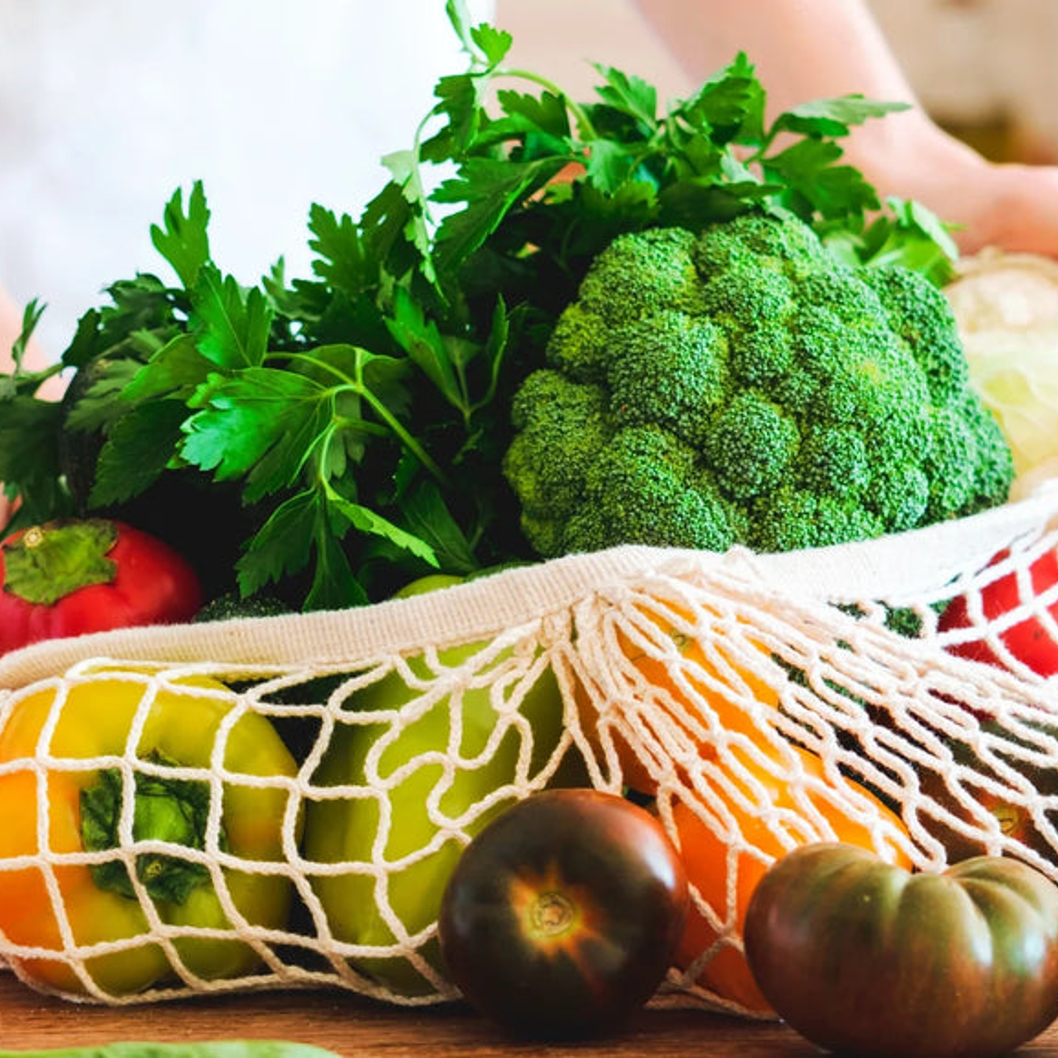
depth of the broccoli floret: 77.6 centimeters
closest between point (1011,275) and the string net bag at (661,709): the string net bag at (661,709)
point (172,908) z distance from camera: 73.0 centimeters
